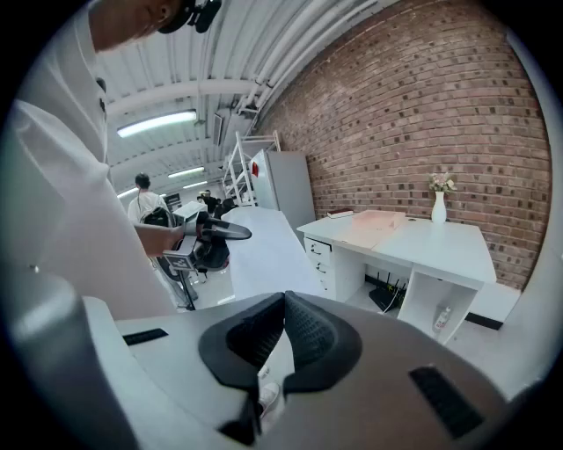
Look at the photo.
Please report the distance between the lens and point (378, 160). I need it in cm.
About 98.8 cm.
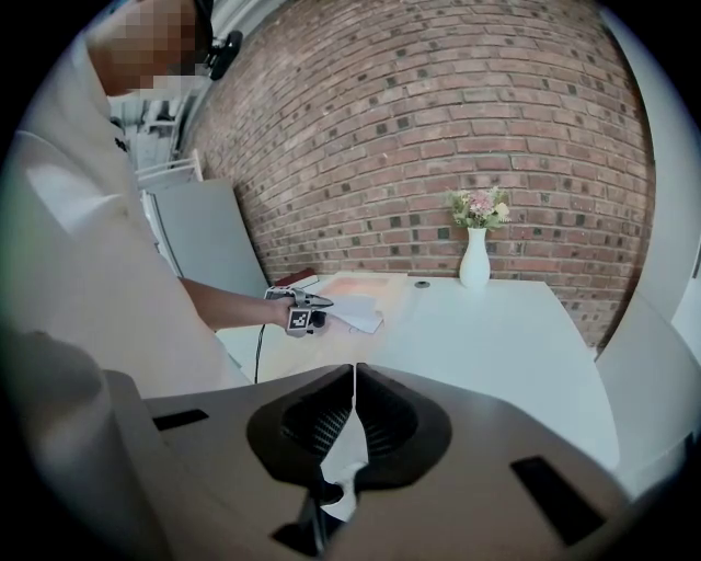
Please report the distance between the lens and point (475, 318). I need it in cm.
About 42.5 cm.
